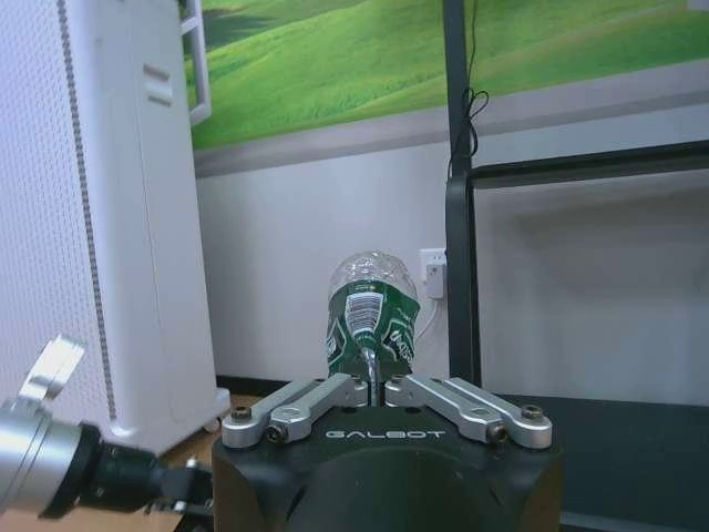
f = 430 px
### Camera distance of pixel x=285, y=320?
around 125.2 centimetres

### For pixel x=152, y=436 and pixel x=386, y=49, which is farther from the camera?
pixel x=386, y=49

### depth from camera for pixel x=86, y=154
around 77.8 centimetres

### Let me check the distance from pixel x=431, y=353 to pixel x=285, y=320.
around 42.8 centimetres

